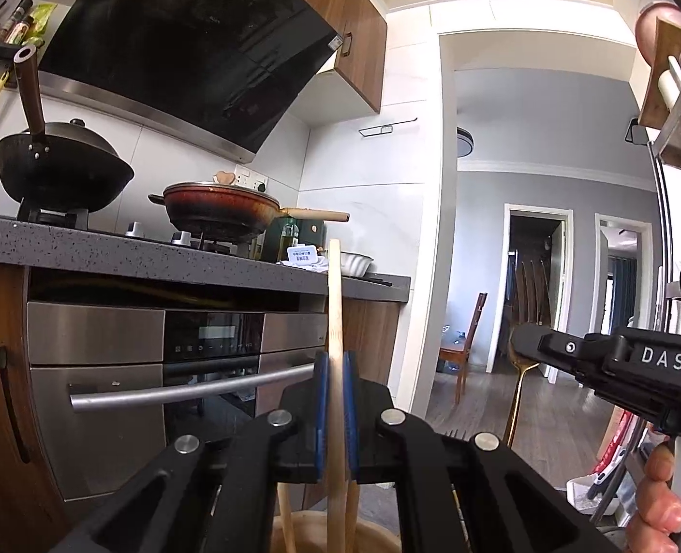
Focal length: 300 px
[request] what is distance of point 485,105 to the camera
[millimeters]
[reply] 2315 mm.
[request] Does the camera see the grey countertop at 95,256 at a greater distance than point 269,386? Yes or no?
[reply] No.
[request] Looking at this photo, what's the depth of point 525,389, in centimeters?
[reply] 248.2 cm.
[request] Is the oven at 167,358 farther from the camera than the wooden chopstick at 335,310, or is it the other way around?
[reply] The oven.
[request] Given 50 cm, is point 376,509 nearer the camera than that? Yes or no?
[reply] No.
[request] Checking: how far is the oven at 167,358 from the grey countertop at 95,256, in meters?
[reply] 0.182 m.
